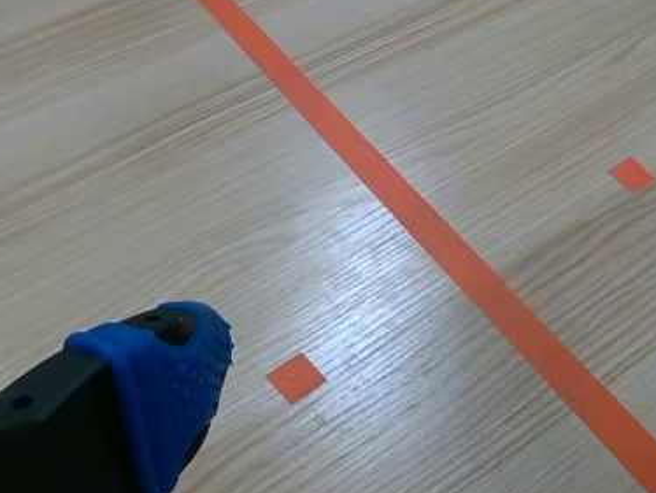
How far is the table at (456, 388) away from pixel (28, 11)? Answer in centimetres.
~39 cm
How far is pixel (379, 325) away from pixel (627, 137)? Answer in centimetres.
~19 cm
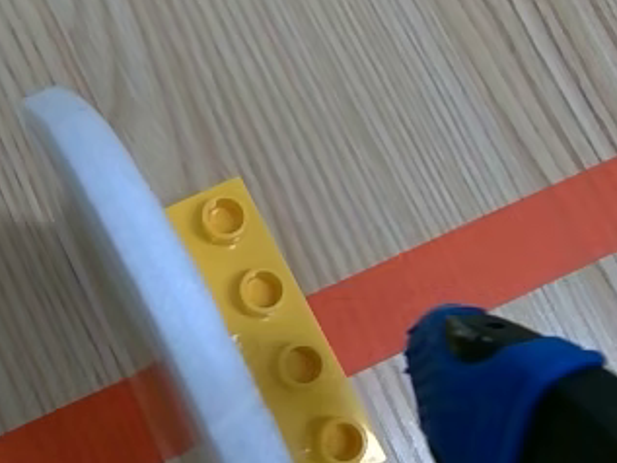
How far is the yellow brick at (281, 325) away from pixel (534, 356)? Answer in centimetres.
~6 cm
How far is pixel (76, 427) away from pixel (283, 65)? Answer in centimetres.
~10 cm
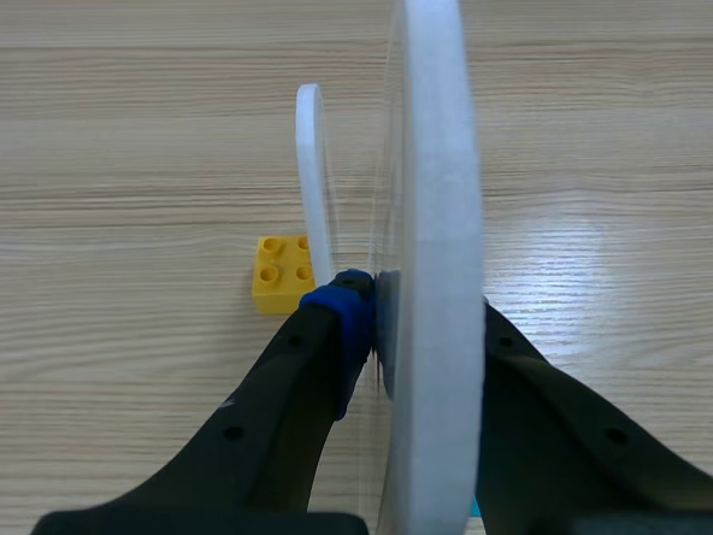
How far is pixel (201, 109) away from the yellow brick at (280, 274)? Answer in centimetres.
~15 cm
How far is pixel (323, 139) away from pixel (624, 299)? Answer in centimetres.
~19 cm
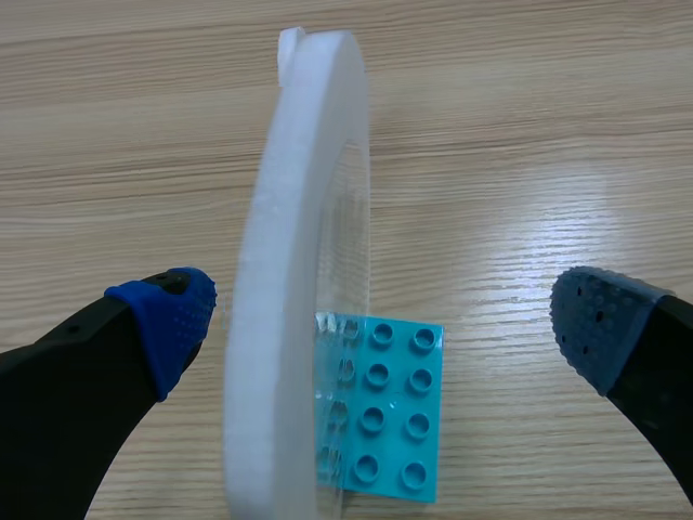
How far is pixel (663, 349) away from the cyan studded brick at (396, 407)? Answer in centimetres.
~9 cm
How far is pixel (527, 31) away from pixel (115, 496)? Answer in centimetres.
~35 cm
